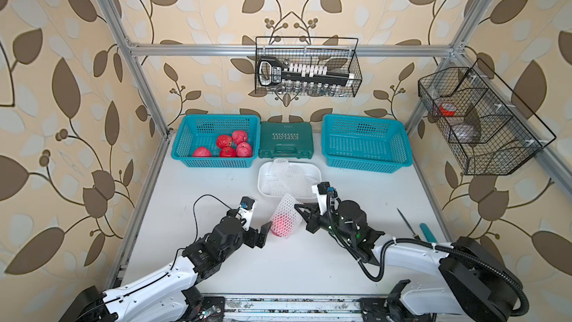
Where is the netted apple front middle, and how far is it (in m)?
(224, 141), 1.120 m
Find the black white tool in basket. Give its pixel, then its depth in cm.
(288, 77), 87.1 cm
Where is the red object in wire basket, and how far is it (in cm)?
(447, 109), 82.2 cm
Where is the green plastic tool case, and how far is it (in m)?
(277, 139), 1.140 m
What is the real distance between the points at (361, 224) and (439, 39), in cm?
75.6
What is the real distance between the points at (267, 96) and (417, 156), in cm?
75.4
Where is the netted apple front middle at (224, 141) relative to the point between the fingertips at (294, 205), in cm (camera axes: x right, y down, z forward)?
-28.3, -22.6, 29.9
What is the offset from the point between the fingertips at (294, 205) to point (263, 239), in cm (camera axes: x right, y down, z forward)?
-10.0, 8.2, -8.8
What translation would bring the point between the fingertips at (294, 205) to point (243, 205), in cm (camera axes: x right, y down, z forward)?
-15.3, -2.3, -12.2
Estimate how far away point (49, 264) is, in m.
0.63
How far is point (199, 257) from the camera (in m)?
0.60
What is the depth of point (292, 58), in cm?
95.1
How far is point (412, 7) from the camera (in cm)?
83.4
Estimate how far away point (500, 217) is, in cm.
76.8
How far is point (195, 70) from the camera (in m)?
1.02
